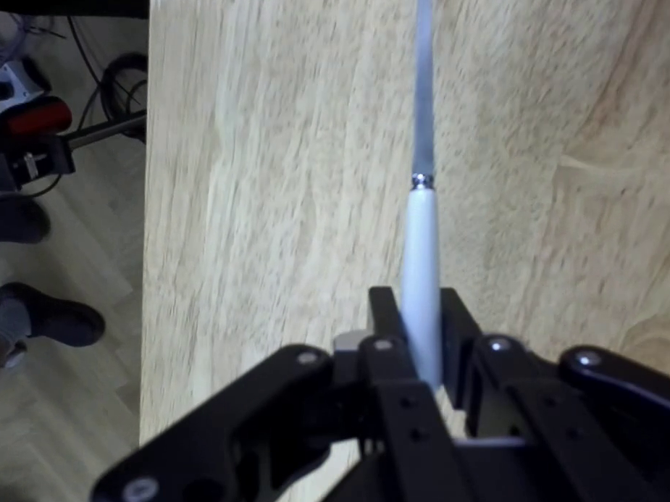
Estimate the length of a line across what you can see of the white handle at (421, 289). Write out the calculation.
Real size ≈ 1.1 cm
Edge pixels: (402, 290), (439, 289)
Size in pixels = √((439 − 402)² + (290 − 289)²) = 37 px
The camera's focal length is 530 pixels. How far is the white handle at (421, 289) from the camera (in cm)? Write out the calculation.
Distance = focal length × real size ÷ size in pixels = 530 × 1.1 ÷ 37 = 15.8 cm
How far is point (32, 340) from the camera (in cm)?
142.0
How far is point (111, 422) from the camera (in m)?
1.449
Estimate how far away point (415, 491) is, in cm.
7.4
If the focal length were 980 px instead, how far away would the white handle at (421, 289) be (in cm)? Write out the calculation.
Distance = focal length × real size ÷ size in pixels = 980 × 1.1 ÷ 37 = 29.1 cm
